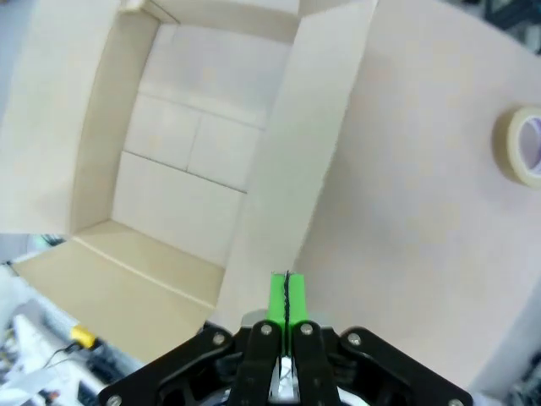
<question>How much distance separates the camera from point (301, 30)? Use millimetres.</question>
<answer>~263 millimetres</answer>
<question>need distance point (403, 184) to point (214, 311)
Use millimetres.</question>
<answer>~292 millimetres</answer>
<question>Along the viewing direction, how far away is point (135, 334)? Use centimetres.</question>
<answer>~27.4 centimetres</answer>
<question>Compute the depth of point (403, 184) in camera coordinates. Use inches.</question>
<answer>~15.0 inches</answer>
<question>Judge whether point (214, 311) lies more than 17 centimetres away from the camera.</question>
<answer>Yes</answer>
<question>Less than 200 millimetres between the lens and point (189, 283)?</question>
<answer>No</answer>
